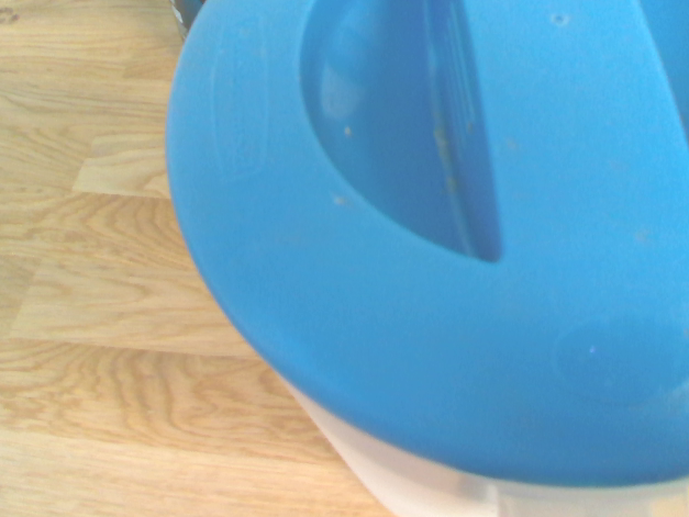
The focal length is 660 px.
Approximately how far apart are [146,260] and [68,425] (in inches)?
3.81

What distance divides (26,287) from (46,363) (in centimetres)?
5.1

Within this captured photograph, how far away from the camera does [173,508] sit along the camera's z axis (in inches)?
12.00

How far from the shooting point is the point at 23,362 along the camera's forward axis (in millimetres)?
346

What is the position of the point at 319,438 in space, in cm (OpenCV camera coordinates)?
(-1.2, 8.6, 31.9)

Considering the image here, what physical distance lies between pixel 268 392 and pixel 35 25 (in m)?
0.342

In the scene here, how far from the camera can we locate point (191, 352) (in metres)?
0.345

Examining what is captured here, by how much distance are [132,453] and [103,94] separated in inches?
9.78

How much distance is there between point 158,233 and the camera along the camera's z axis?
0.387 meters

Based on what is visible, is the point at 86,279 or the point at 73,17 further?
the point at 73,17

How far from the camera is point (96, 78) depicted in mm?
459

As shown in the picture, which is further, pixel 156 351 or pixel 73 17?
pixel 73 17

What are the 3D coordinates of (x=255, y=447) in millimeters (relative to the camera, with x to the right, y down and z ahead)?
(-42, 90, 318)

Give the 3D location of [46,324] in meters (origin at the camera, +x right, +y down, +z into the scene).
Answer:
(-0.158, 0.035, 0.358)

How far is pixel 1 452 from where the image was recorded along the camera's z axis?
321mm

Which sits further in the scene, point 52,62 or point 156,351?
point 52,62

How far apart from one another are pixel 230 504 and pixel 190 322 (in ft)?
0.319

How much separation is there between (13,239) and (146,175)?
0.274 feet

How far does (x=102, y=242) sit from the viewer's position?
0.385 metres

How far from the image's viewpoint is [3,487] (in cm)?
31.2

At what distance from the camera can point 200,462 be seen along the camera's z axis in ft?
1.034
